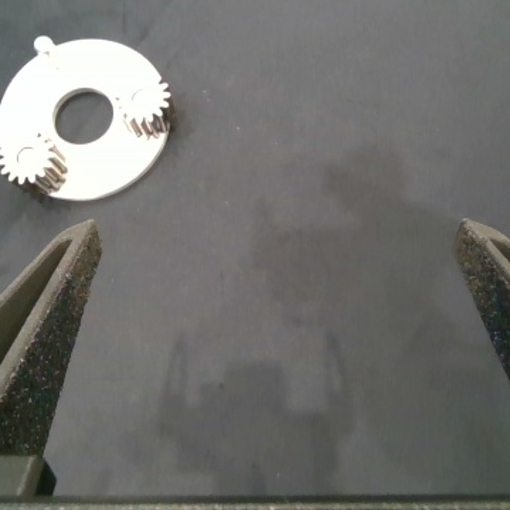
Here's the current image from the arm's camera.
Grasp planning: width of the gear at pixel x=31, y=163? Roughly is fine. Tell me briefly.
Answer: It's about 4 centimeters across.
Camera distance of the gear at pixel x=31, y=163? Roughly is fine. Tell me briefly.
Answer: Estimated at 33 centimeters.
